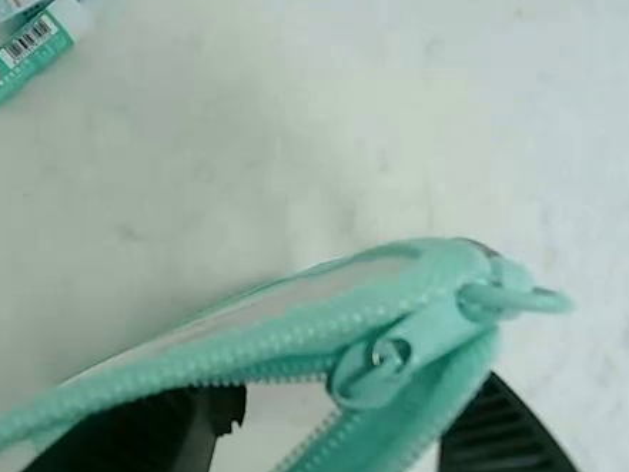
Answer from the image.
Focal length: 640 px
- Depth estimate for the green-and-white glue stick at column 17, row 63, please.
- About 269 millimeters
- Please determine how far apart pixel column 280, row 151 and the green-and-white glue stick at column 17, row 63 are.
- About 118 millimeters
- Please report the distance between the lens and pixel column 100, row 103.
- About 288 millimeters
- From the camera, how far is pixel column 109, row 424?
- About 96 millimeters
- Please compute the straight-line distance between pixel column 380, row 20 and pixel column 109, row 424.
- About 253 millimeters
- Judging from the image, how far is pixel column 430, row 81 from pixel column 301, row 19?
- About 66 millimeters
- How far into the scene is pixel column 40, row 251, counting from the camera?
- About 280 millimeters
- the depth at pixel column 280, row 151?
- About 295 millimeters
